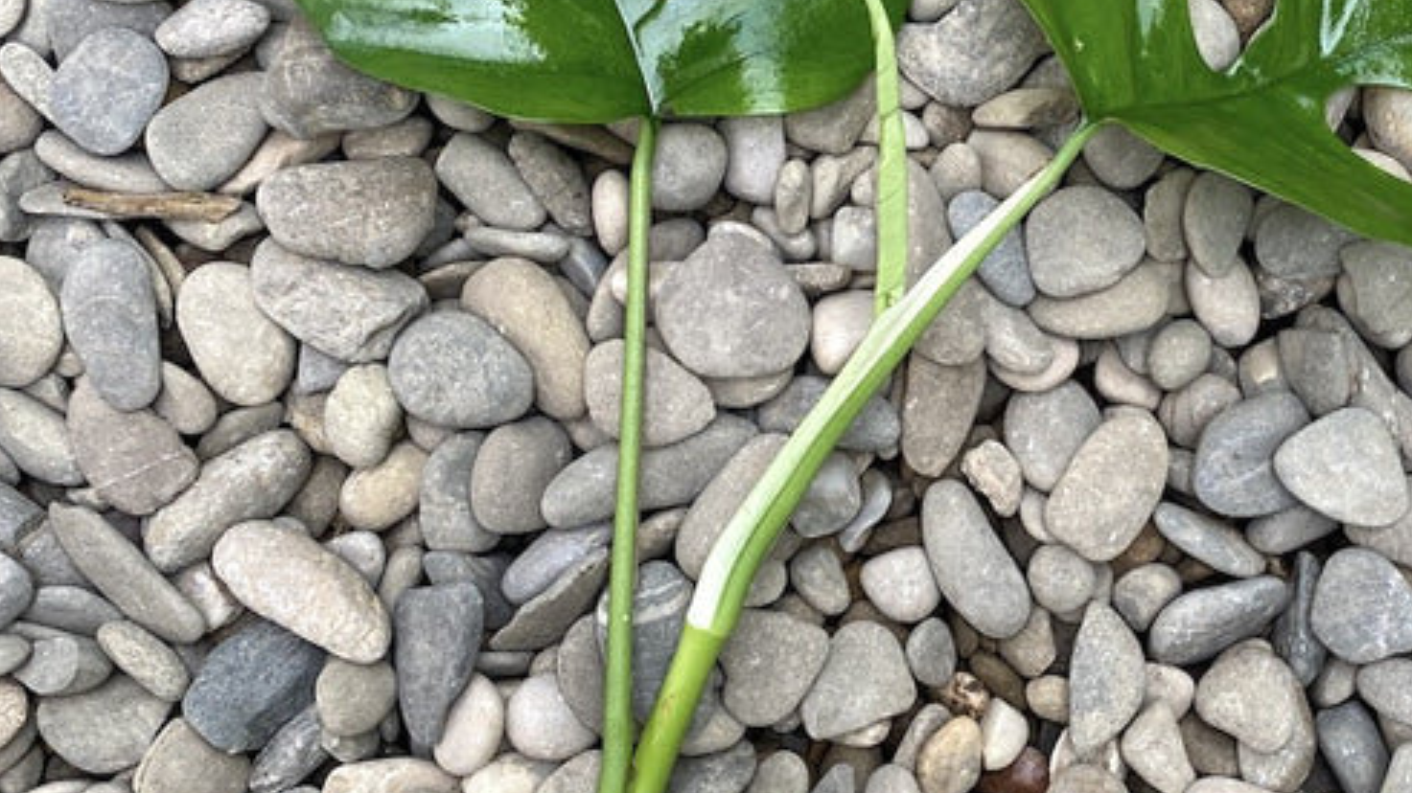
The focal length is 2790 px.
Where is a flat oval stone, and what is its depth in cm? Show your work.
Pixel: (303, 590)
Edges: (222, 535), (386, 645)
Apparent size = sqrt((386 - 222)^2 + (645 - 535)^2) = 197 px
Real size: about 3.4 cm
Distance = focal length * real size / apparent size = 2790 * 3.4 / 197 = 48.2 cm
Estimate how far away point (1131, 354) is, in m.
0.50
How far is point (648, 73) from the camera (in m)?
0.49
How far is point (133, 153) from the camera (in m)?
0.50
